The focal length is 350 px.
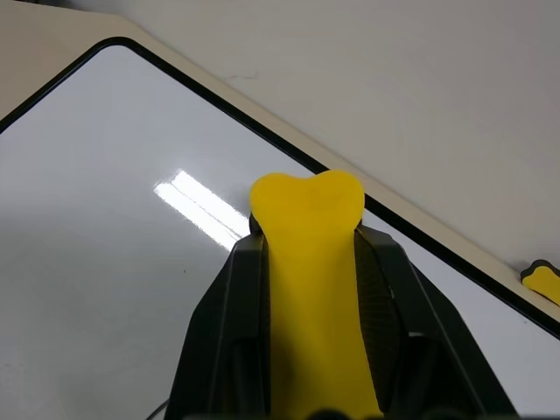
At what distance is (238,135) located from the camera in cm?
13.4

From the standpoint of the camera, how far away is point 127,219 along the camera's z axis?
0.12 metres

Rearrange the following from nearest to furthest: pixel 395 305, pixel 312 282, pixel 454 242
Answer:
1. pixel 395 305
2. pixel 312 282
3. pixel 454 242

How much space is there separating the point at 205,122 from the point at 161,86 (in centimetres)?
2.5

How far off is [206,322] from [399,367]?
0.123 ft

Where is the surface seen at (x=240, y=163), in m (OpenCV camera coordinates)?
(-0.013, -0.017, 0.130)

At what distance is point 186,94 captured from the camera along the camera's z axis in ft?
0.45

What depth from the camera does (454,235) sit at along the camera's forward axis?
0.13 meters

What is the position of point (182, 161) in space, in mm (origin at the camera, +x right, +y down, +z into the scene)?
(-35, -18, 129)

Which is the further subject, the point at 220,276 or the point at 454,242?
the point at 454,242

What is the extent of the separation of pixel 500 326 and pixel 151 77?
0.518 ft

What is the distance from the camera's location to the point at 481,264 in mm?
122

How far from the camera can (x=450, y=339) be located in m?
0.06

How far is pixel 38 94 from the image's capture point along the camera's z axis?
137mm

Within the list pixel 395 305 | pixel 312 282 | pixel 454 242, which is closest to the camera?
pixel 395 305

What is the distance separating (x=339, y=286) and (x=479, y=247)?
6.8 centimetres

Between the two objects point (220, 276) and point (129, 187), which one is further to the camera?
point (129, 187)

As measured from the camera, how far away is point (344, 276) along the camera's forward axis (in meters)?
0.09

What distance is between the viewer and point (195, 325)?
6.6 cm

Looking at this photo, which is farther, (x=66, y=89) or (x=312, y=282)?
(x=66, y=89)

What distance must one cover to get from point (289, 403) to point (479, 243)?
0.09 meters

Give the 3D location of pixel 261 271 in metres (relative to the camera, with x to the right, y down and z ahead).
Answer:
(-0.003, 0.014, 0.075)
